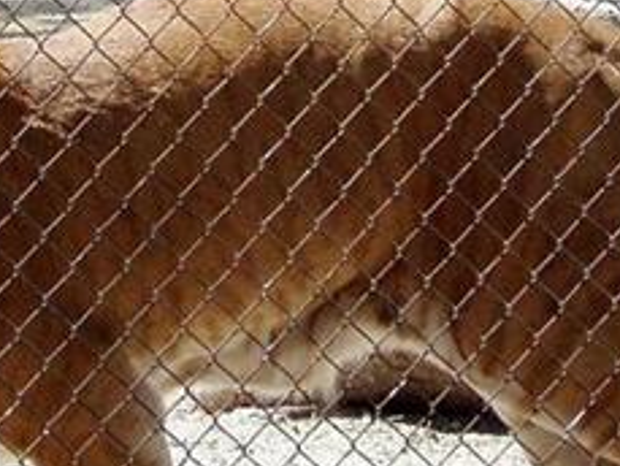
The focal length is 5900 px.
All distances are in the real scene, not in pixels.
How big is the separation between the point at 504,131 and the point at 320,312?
59 cm

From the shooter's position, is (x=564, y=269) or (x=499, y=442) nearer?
(x=564, y=269)

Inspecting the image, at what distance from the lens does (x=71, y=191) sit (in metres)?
12.1

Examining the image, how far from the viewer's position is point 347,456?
49.9ft

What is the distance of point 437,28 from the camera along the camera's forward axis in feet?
40.8

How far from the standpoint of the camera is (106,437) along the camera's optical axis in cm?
1183

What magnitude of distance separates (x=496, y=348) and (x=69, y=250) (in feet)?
3.34

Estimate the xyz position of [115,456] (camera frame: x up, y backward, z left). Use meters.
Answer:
(-0.45, -11.83, 0.39)

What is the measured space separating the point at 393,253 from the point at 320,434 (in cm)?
352

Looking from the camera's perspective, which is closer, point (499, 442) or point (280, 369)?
point (280, 369)

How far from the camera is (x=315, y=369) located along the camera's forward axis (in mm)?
12799

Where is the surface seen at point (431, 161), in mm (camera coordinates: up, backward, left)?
(151, -12418, -256)

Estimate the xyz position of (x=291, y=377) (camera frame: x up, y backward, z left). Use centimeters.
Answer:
(-31, -1265, 4)

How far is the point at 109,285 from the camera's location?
12071 mm

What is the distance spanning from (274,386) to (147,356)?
2.51 ft

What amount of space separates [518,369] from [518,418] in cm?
44

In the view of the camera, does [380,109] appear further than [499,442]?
No

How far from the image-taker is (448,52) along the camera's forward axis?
40.6ft

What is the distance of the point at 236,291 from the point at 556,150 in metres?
0.73

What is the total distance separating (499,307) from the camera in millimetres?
12388

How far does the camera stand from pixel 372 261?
41.1 feet
